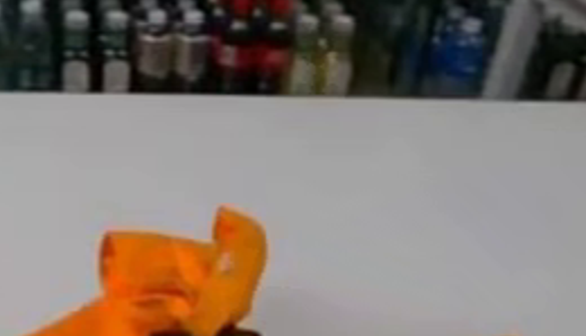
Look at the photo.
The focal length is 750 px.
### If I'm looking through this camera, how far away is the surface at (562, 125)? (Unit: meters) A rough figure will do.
0.7 meters

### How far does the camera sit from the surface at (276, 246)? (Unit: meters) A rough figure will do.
0.5 meters

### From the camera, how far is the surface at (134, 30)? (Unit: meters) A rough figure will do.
1.3 meters

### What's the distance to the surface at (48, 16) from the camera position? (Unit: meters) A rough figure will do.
1.3 meters

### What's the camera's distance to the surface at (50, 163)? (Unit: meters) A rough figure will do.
0.5 meters

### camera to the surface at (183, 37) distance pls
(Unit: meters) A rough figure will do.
1.3 meters

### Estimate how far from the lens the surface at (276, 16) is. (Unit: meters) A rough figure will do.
1.4 meters

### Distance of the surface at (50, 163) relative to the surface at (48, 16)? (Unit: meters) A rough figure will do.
0.9 meters

